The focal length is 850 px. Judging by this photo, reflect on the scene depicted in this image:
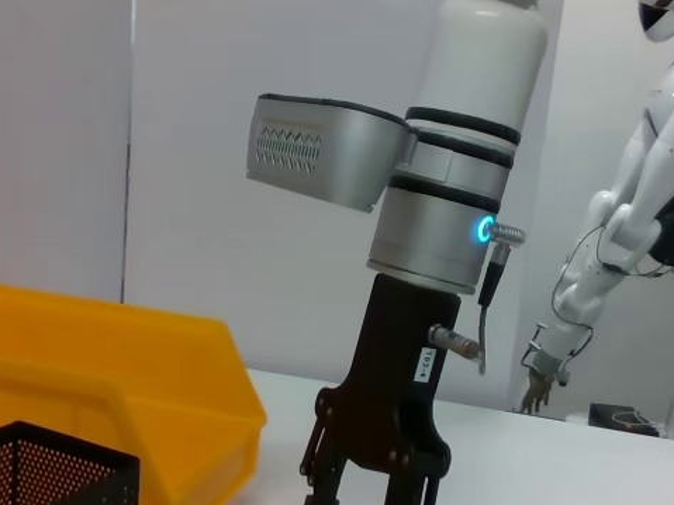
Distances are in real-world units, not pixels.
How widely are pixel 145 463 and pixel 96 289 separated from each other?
0.446m

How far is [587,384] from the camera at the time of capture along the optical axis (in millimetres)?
2600

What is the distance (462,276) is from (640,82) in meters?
2.272

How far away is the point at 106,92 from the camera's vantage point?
0.815 m

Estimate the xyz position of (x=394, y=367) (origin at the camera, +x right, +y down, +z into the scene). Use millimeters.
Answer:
(29, 57, 424)

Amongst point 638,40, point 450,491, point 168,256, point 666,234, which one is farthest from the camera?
point 638,40

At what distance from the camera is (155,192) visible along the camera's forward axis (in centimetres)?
86.8

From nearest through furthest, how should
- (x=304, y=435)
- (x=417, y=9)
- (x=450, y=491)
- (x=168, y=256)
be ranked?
(x=450, y=491)
(x=304, y=435)
(x=417, y=9)
(x=168, y=256)

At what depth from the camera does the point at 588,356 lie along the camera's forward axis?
8.502ft

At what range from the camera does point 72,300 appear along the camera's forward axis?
1.887 feet

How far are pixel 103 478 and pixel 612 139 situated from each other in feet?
7.862

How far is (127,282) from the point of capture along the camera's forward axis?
2.918ft

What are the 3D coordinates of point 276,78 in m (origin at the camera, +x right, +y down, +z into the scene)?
(-0.058, -0.167, 0.826)

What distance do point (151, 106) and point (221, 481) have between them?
47.0 cm

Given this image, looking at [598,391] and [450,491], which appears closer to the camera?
[450,491]

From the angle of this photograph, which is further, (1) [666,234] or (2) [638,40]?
(2) [638,40]

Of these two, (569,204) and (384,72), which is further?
(569,204)

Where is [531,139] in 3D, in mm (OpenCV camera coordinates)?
(175, -101, 786)

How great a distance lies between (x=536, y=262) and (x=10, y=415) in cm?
231.1

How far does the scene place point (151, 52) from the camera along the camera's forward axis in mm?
847

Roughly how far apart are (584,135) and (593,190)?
0.161m

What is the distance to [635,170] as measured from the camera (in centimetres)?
207.7

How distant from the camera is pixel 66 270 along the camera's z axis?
78.4cm
